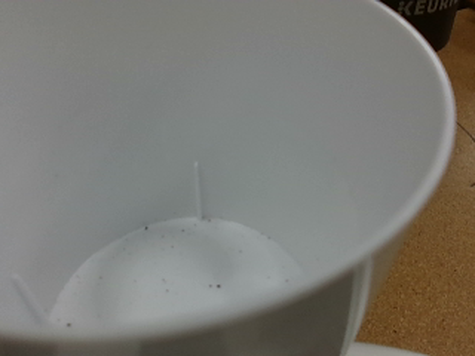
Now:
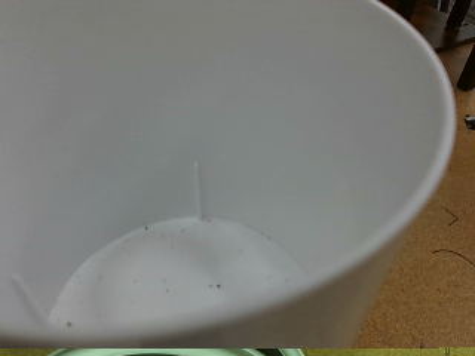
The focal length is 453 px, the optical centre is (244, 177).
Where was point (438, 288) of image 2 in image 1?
out of view
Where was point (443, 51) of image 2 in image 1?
out of view
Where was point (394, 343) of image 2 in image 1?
out of view
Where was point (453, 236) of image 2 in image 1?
out of view
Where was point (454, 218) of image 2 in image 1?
out of view
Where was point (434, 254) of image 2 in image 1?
out of view
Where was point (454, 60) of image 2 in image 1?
out of view
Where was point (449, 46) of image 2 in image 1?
out of view
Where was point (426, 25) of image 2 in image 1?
out of view
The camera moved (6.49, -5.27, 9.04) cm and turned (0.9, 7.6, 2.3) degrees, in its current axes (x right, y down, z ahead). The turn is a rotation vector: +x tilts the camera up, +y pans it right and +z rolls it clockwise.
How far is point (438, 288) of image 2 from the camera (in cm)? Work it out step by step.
Same point in image 1: out of view, so can't triangulate
Estimated depth ≈ 41.2 cm
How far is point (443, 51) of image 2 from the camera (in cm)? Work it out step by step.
Same point in image 1: out of view, so can't triangulate
Estimated depth ≈ 82.4 cm
